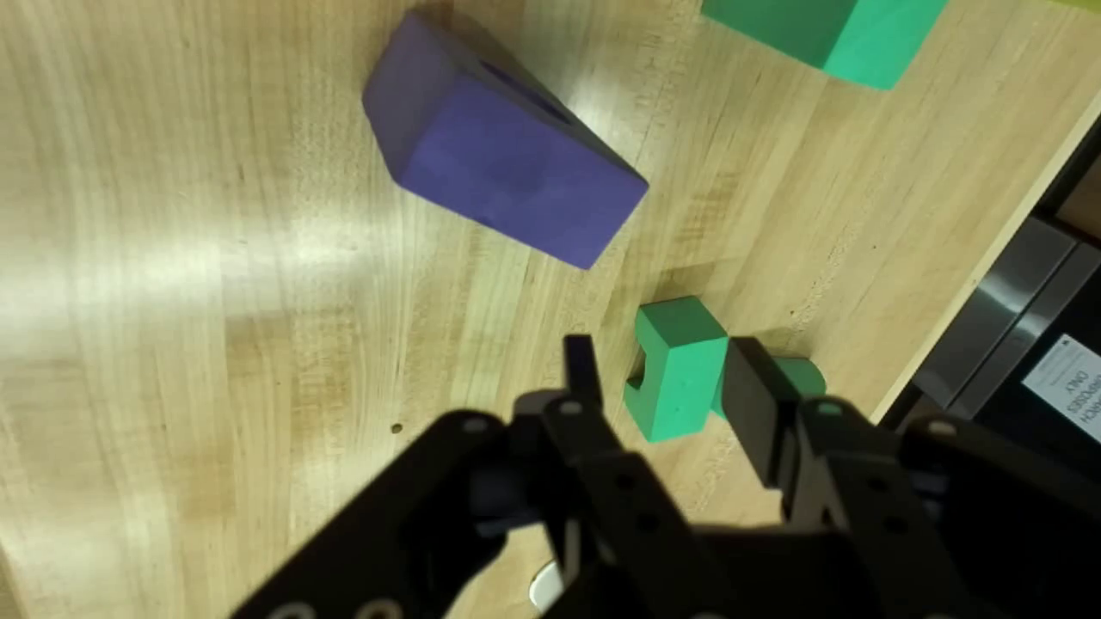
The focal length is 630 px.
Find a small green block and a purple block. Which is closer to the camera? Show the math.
Small green block: pixel (678, 329), depth ≈ 33.1 cm
Purple block: pixel (491, 151), depth ≈ 17.7 cm
Depths: 17.7 < 33.1
Answer: purple block
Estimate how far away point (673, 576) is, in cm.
7.4
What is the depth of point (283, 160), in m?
0.23
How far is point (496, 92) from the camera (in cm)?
16.8
